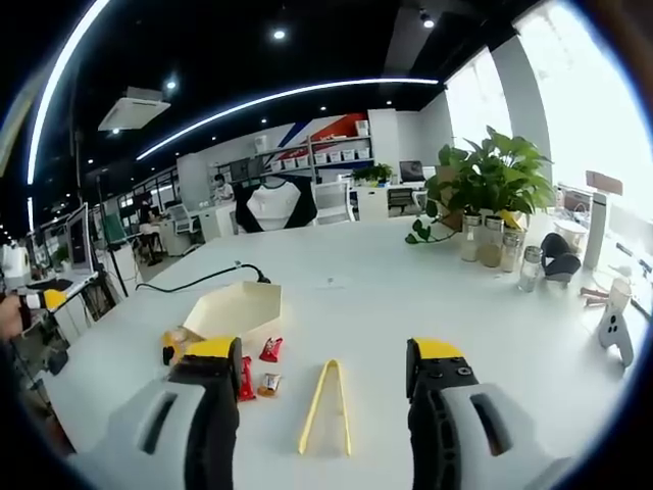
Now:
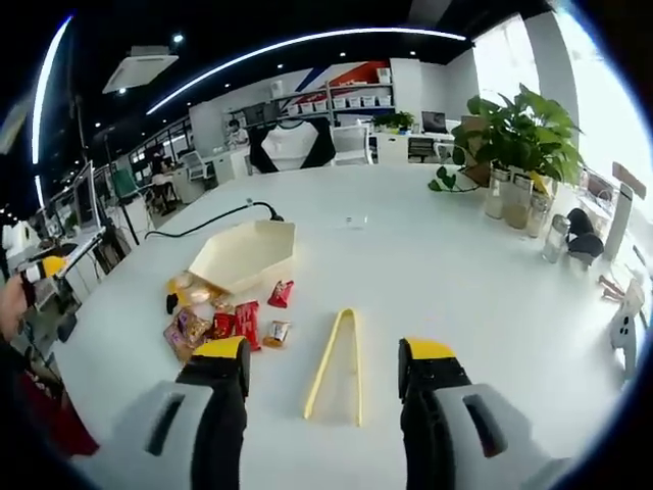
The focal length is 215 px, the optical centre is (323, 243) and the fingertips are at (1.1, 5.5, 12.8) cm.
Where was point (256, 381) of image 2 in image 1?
[251, 424]
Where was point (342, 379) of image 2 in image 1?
[330, 420]
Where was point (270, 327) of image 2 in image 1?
[263, 378]
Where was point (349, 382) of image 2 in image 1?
[337, 422]
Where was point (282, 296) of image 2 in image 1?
[272, 352]
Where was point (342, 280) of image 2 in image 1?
[326, 336]
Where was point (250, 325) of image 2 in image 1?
[244, 377]
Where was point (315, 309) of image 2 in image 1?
[303, 363]
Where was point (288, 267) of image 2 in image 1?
[276, 326]
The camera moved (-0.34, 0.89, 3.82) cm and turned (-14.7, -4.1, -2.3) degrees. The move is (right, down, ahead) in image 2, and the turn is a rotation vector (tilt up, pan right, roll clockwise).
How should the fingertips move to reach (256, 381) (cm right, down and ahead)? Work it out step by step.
Same point in image 1: (251, 424)
Lens distortion: too large to triangulate
Depth ≈ 18.8 cm
Right of the camera ≈ -7.2 cm
Down from the camera ≈ 14.8 cm
From the fingertips = (right, down, depth) − fingertips = (-7.2, 14.8, 18.8) − (1.1, 5.5, 12.8) = (-8.3, 9.3, 6.0) cm
Between the fingers? no
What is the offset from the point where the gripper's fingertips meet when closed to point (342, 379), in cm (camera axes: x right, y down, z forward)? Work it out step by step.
Same point in image 1: (330, 420)
Lens distortion: too large to triangulate
Depth ≈ 18.5 cm
Right of the camera ≈ 1.9 cm
Down from the camera ≈ 13.7 cm
From the fingertips = (right, down, depth) − fingertips = (1.9, 13.7, 18.5) − (1.1, 5.5, 12.8) = (0.8, 8.2, 5.7) cm
Between the fingers? no
